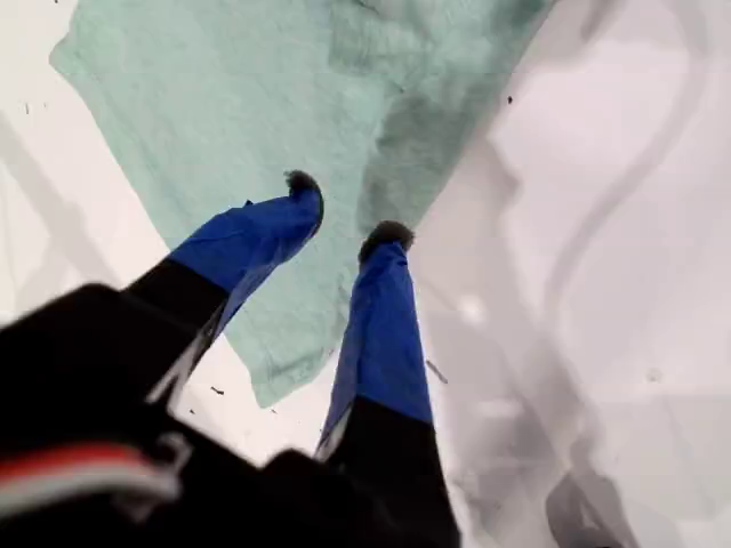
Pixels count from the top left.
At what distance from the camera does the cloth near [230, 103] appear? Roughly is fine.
approx. 30 cm
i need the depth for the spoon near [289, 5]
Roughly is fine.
not in the image
